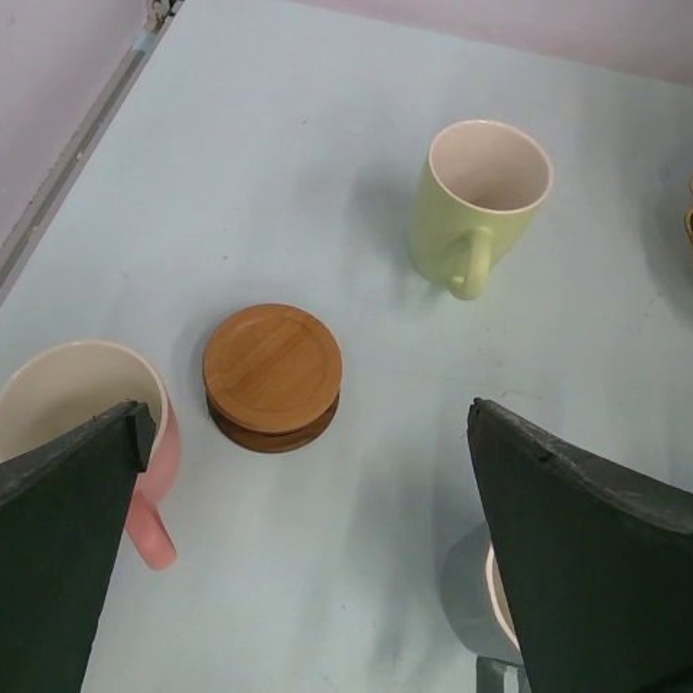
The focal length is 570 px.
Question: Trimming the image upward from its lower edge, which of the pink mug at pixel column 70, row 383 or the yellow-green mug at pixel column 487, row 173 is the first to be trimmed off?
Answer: the pink mug

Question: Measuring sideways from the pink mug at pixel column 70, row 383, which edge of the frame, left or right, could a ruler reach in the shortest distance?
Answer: left

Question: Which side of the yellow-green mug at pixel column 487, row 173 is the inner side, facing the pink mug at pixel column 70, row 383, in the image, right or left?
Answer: left

